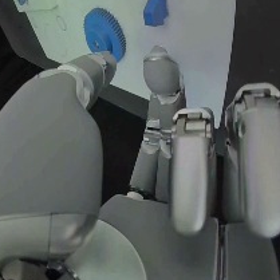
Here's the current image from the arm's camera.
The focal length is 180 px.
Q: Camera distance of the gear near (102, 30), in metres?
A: 0.189 m
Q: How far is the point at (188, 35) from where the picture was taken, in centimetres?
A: 15.0 cm
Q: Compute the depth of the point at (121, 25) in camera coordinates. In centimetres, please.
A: 18.6 cm
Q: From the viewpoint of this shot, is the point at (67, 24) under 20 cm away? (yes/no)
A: no
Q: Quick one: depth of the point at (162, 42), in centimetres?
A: 17.1 cm
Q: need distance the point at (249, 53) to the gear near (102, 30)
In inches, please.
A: 6.2 in
